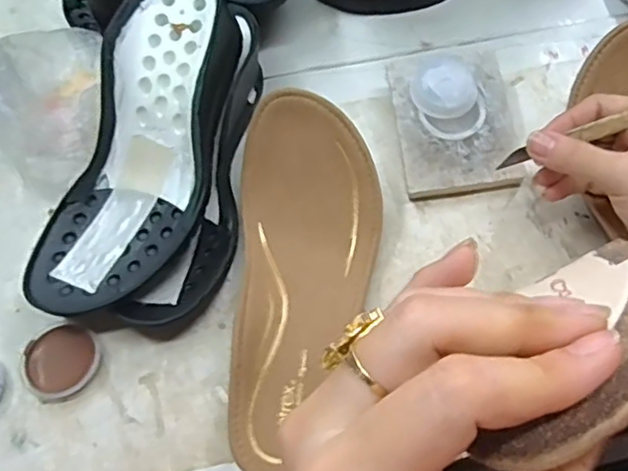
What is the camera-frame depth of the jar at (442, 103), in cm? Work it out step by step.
Opposite edges: (447, 55), (447, 140)
Real size across the view ≈ 5.8 cm
Size in pixels = 140 − 55 = 85 px
Focal length ≈ 620 px
Depth = focal length × real size / size in pixels = 620 × 5.8 / 85 = 42.3 cm
